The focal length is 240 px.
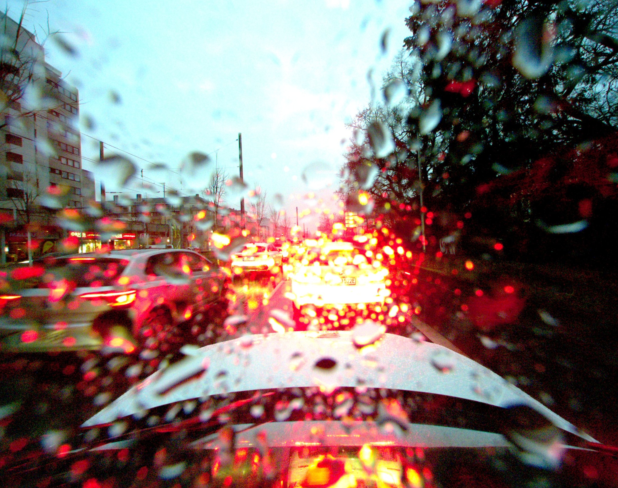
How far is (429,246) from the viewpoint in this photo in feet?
44.4

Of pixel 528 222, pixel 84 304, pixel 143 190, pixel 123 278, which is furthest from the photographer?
pixel 143 190

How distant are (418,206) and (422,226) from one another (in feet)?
3.90

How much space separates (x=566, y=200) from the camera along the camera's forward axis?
222 inches

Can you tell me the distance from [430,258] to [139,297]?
979cm

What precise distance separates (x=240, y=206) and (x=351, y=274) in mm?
16440

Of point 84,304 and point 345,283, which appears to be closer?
point 84,304

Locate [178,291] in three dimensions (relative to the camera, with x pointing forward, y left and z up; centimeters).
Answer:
(393, 205, -73)

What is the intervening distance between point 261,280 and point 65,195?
61104 millimetres

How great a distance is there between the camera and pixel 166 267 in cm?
372

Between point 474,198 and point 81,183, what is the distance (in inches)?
2767

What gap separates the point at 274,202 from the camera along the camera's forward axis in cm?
3435

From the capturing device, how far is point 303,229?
61.6 m

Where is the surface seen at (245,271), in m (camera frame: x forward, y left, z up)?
(10.71, 2.72, -1.17)

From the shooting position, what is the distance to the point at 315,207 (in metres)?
35.9

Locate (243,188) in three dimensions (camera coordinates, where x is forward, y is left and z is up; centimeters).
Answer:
(1943, 512, 437)

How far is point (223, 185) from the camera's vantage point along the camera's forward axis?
15.2 metres

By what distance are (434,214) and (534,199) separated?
24.4 feet

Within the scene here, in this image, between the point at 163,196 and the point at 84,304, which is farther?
the point at 163,196

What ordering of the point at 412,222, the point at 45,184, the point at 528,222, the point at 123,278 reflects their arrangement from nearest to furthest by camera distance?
the point at 123,278 < the point at 528,222 < the point at 412,222 < the point at 45,184

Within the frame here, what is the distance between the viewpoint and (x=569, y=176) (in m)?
5.54

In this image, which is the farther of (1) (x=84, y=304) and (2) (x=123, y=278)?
(2) (x=123, y=278)

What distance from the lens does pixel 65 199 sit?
162ft
